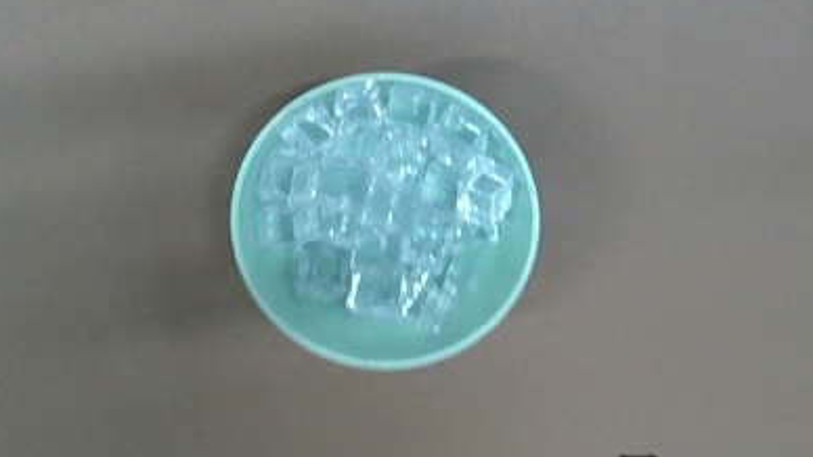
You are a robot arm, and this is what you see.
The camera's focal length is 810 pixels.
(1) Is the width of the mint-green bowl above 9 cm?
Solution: Yes.
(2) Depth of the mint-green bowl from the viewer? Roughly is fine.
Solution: 38 cm.
